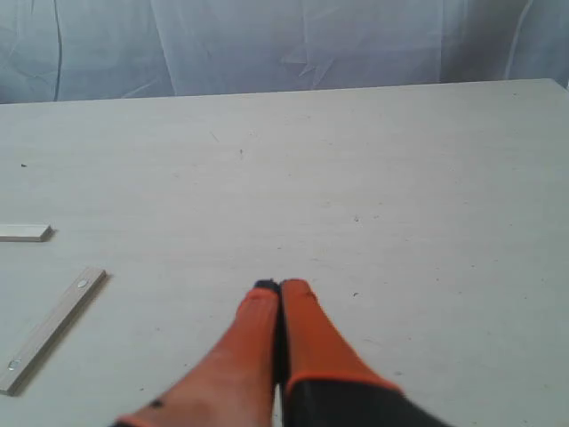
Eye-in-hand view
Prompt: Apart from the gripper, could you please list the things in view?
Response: Two flat strips, a tabletop, a grey-blue sheet

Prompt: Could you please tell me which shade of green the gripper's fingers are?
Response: They're orange-red, not green.

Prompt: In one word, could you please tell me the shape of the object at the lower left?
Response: Rectangular

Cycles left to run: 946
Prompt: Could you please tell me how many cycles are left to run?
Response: 946 cycles

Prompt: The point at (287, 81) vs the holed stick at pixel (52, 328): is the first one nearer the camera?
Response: No

